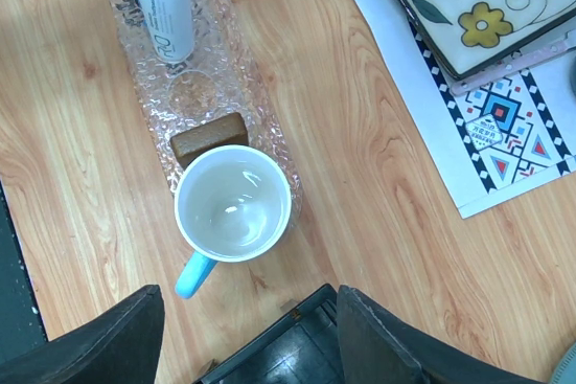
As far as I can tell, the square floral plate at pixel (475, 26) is 0.417 meters from the camera.
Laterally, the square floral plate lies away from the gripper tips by 0.215 meters to the right.
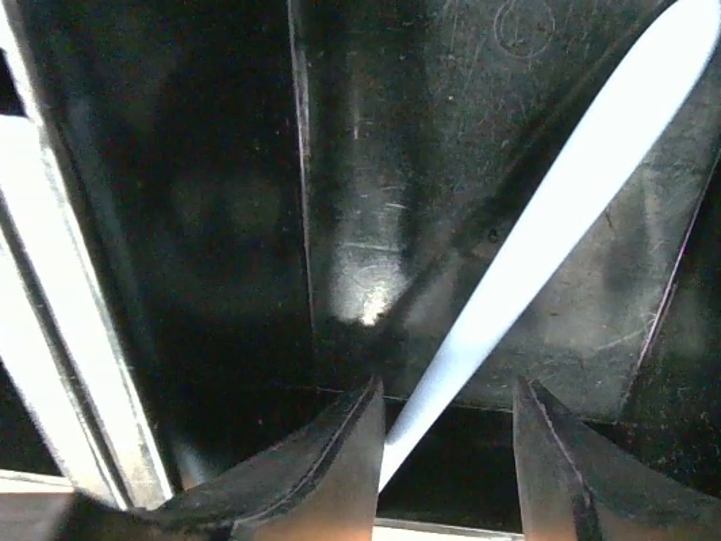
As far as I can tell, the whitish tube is 0.108 meters from the camera.
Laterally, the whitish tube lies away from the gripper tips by 0.042 meters to the right.
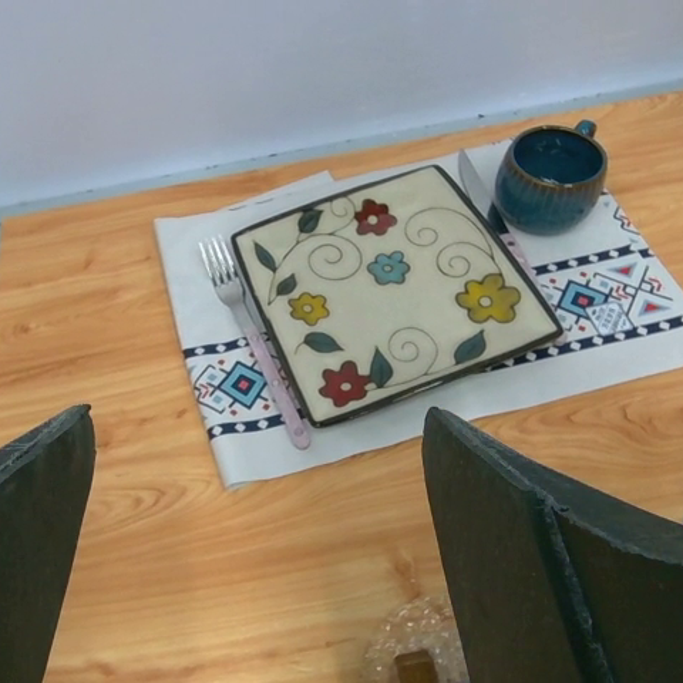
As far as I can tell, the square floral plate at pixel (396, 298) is 0.519 meters from the camera.
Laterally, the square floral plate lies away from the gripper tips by 0.113 meters to the right.
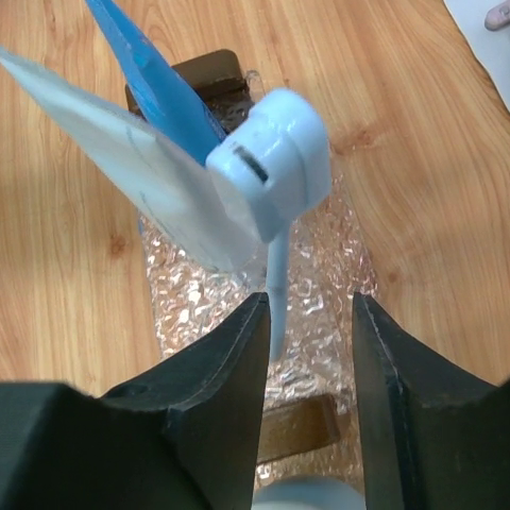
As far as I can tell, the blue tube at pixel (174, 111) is 0.166 meters from the camera.
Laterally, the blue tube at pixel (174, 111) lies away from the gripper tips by 0.044 meters to the left.
